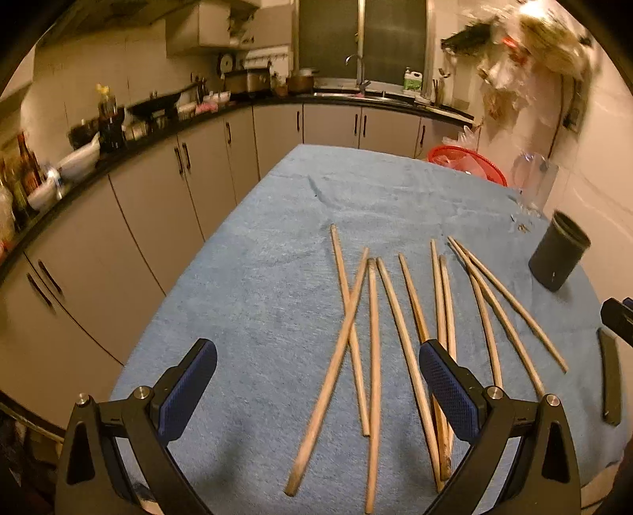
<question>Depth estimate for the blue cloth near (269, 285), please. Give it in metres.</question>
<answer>Roughly 0.250 metres.</answer>
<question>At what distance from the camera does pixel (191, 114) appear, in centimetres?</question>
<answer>Roughly 107.2 centimetres.</answer>
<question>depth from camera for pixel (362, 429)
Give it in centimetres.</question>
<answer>15.1 centimetres from the camera.</answer>
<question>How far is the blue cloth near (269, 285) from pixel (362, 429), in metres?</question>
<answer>Around 0.165 metres.</answer>
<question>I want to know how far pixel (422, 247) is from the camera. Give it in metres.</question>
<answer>I'd estimate 0.307 metres.</answer>
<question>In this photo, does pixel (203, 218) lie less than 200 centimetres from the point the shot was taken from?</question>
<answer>Yep</answer>
